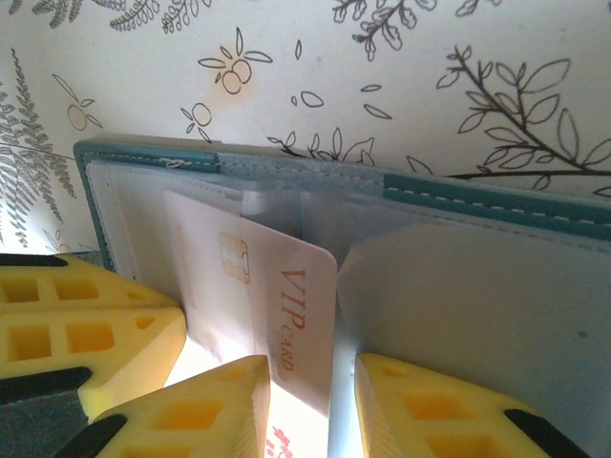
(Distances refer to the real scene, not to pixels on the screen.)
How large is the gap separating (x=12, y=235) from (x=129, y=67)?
0.422 feet

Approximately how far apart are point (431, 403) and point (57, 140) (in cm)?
13.7

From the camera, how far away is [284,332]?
0.086 metres

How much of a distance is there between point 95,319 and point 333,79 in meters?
0.082

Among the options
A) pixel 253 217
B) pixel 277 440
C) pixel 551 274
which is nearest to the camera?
pixel 551 274

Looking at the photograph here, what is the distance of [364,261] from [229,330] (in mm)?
45

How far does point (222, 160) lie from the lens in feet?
0.300

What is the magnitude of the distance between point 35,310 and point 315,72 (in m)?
0.085

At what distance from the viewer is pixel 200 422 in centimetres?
7.1

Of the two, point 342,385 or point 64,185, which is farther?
point 64,185

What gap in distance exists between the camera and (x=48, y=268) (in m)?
0.102

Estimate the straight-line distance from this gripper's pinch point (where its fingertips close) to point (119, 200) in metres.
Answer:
0.073

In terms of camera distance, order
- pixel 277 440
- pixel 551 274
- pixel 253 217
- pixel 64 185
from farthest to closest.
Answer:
pixel 64 185 → pixel 277 440 → pixel 253 217 → pixel 551 274

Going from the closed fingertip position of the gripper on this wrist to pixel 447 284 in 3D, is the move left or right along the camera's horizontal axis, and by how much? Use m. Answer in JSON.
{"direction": "right", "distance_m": 0.025}

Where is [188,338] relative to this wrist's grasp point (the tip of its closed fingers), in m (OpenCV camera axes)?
(-0.039, -0.001, 0.024)

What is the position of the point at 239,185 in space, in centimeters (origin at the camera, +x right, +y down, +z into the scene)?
(-1.5, -1.0, 8.3)

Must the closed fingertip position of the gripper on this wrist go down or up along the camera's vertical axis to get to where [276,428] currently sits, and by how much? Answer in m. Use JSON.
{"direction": "down", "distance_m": 0.020}

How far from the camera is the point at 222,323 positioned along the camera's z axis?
0.330 feet

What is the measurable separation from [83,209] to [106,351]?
0.225 ft

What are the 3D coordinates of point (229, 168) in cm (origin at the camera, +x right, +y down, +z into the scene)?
(-1.9, -1.5, 9.1)

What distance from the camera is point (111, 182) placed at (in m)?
0.108

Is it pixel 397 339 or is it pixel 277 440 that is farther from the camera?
pixel 277 440

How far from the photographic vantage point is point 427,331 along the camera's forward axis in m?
0.075

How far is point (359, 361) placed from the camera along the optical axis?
0.085 meters

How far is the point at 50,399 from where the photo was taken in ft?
0.238

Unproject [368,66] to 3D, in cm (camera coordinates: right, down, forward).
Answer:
(1.1, -3.0, 6.8)

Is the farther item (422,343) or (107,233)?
(107,233)
